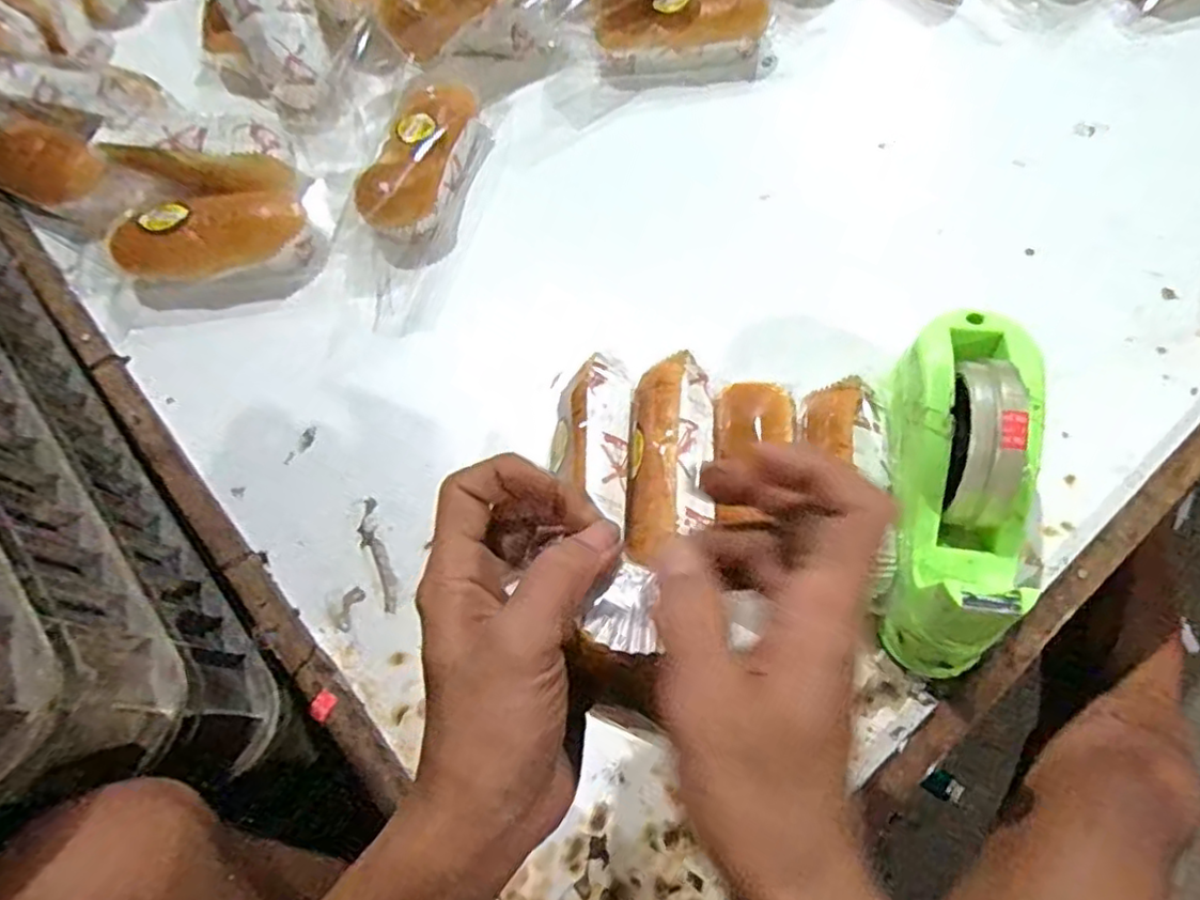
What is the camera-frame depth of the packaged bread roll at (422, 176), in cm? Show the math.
Edge pixels: (458, 82), (390, 264)
Actual size across the view ≈ 15.6 cm
Size in pixels = sqrt((458 - 390)^2 + (264 - 82)^2) = 194 px
Focal length ≈ 700 px
Distance = focal length * actual size / size in pixels = 700 * 15.6 / 194 = 56.3 cm
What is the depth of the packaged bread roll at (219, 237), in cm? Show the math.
Edge pixels: (107, 250), (308, 225)
Actual size across the view ≈ 15.7 cm
Size in pixels = sqrt((308 - 107)^2 + (250 - 225)^2) = 203 px
Distance = focal length * actual size / size in pixels = 700 * 15.7 / 203 = 54.1 cm
